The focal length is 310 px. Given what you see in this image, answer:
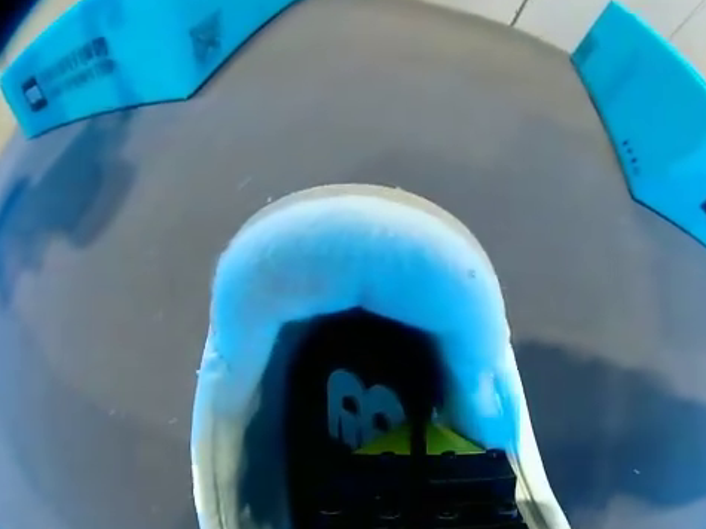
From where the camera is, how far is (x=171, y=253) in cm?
16.0

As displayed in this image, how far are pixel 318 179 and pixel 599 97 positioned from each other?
1.174ft

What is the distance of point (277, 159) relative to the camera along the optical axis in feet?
0.614

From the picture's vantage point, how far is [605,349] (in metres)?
0.146

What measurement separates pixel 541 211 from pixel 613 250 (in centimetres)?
7.1

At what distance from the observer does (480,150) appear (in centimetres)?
20.1

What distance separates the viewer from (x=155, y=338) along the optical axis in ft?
0.463

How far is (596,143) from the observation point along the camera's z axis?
0.757ft

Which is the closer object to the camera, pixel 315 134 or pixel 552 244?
pixel 552 244

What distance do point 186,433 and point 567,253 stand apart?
0.815 feet

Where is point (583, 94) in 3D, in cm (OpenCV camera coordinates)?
(26.9, -23.3, 27.4)

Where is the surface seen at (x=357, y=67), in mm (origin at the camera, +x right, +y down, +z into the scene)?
(-6, -172, 235)

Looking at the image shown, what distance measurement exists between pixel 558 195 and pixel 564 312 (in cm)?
9.4

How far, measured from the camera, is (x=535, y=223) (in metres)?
0.179

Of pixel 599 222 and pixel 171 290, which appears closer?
pixel 171 290

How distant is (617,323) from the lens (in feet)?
0.503

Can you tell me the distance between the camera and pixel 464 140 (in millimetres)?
204

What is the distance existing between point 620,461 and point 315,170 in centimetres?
27.3

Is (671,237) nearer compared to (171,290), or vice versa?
(171,290)

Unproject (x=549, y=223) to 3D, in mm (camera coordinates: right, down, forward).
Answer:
(129, -32, 180)

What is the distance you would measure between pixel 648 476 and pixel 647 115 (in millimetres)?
329
